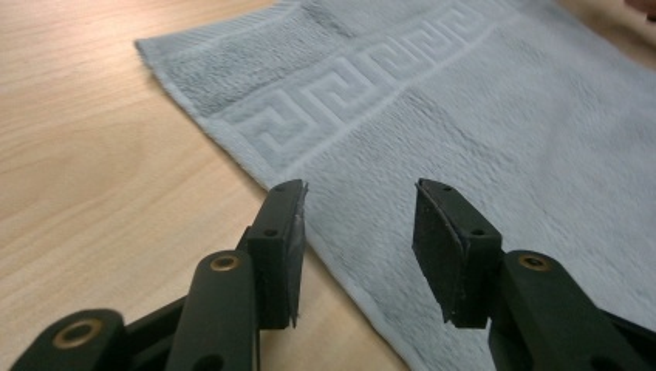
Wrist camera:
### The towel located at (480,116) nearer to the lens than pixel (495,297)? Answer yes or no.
No.

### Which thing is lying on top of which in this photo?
A grey-blue towel is lying on a light wood-look surface.

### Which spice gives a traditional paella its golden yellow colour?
Saffron

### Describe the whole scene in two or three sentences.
A grey-blue towel with a raised Greek key border is spread out on a light wood-look surface. Two black gripper jaws reach in from the bottom of the picture, held apart from each other. A small part of something dark reddish-brown shows at the top right corner.

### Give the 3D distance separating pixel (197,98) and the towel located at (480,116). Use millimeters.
About 164 mm.

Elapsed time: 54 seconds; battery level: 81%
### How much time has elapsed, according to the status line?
The elapsed time is 54 seconds.

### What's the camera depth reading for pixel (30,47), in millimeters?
About 149 mm.

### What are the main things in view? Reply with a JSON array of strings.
["grey-blue towel", "light wood-look surface", "black gripper jaws"]

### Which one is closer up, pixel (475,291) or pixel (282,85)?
Pixel (475,291).

